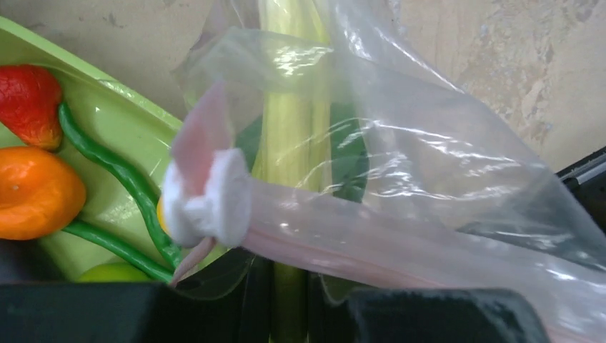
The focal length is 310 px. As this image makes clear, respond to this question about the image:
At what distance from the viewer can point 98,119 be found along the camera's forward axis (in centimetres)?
30.4

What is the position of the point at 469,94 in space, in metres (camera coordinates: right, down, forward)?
(0.197, -0.095, 0.371)

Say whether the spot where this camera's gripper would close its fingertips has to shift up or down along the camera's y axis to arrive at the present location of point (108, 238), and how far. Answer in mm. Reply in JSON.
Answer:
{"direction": "down", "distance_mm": 39}

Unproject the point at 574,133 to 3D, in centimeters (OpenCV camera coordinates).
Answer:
(35.3, -5.1, 40.1)

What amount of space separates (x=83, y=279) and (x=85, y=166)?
10.9 centimetres

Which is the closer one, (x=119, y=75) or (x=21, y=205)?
(x=21, y=205)

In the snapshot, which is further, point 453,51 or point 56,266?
point 453,51

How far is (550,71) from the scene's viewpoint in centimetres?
39.0

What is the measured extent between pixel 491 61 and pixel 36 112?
479mm

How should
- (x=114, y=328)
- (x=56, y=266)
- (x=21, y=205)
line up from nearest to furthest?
(x=114, y=328) → (x=21, y=205) → (x=56, y=266)

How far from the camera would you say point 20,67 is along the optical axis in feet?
0.828

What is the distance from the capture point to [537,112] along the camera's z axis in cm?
39.0

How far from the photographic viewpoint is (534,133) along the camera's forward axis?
39.1cm

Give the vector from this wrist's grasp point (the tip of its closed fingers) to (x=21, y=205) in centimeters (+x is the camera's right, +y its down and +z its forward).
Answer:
(-22.1, 0.2, 9.5)

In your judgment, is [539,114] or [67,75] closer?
[67,75]

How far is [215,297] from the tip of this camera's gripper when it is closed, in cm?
8.7

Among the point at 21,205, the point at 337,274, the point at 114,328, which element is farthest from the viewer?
the point at 21,205

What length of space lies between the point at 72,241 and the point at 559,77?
1.966ft

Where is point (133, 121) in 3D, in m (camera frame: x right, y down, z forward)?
(-0.174, -0.051, 0.308)

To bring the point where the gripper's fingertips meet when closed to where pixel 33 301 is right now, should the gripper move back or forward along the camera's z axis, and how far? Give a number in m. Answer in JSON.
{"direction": "back", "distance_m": 0.115}

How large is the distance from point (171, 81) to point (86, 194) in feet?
0.465

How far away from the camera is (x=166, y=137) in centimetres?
31.0

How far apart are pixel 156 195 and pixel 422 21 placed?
35.4 cm

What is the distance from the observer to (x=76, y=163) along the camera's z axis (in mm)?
301

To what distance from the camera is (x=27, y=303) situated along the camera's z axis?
0.033 m

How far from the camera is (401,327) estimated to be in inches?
1.26

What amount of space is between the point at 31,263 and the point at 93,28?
229 millimetres
